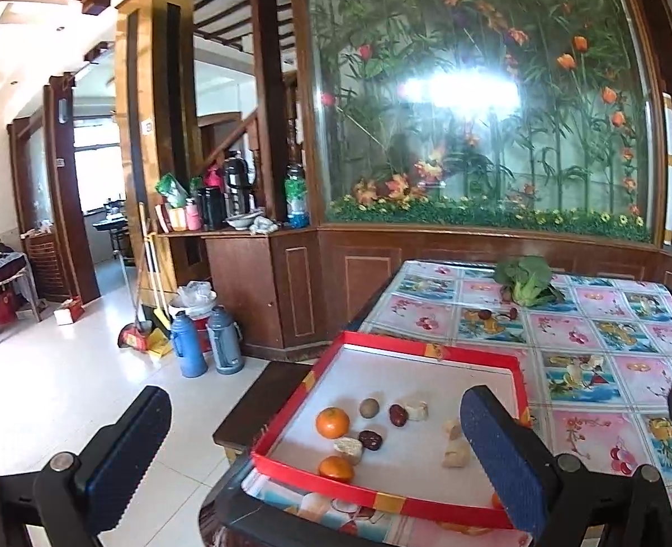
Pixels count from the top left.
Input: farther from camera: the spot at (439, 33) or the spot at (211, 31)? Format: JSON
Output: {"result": "spot at (211, 31)"}
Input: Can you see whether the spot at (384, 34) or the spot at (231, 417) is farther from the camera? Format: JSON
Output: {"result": "spot at (384, 34)"}
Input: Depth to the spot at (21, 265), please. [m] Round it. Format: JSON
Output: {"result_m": 2.3}
